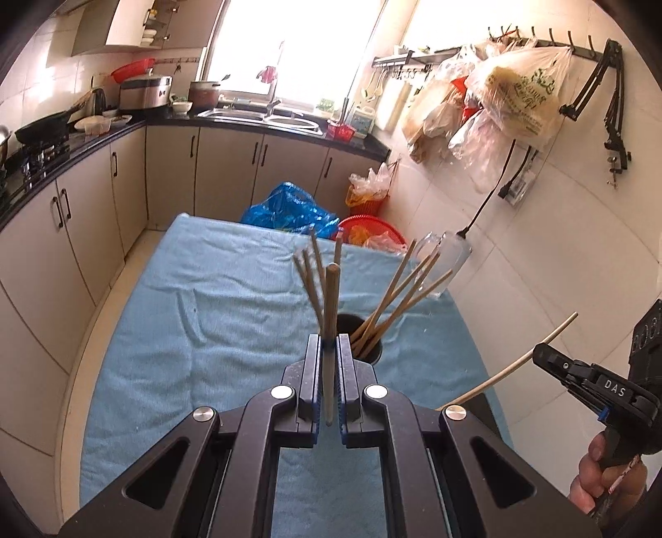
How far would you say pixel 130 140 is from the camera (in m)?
0.868

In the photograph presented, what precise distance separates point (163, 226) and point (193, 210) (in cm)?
28.6

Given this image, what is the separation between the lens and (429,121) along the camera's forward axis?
78.9cm

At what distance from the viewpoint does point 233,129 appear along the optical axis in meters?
1.123

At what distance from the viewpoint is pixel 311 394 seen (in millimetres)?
80

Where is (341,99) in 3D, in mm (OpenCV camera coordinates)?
(88, -1302, 1556)

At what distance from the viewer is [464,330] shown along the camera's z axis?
53.7cm

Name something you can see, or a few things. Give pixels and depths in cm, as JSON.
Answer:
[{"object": "black cup", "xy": [372, 352], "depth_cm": 30.8}, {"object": "blue cloth", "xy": [206, 311], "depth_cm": 36.9}, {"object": "chopstick", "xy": [329, 298], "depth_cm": 12.7}]

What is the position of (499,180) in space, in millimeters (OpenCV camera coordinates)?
(503, -281, 590)

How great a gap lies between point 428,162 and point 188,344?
107.8 centimetres

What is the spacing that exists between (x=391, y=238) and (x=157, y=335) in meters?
0.915

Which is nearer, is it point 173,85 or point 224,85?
point 173,85

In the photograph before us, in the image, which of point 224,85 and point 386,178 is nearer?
point 386,178

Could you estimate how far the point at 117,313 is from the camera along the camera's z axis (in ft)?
3.093

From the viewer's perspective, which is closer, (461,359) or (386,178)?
(461,359)

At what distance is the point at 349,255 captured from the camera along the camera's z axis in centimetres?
60.8

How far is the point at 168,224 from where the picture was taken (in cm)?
144.5

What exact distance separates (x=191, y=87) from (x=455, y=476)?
1.900 metres
